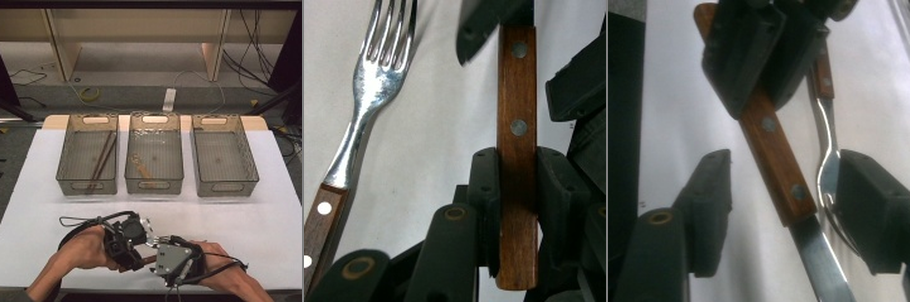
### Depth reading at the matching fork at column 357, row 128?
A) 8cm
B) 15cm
B

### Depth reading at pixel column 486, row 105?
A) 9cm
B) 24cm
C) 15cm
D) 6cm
C

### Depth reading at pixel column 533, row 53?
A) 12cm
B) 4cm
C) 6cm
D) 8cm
D

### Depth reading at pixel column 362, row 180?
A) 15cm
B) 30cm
A

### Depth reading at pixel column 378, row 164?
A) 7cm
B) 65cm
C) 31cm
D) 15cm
D

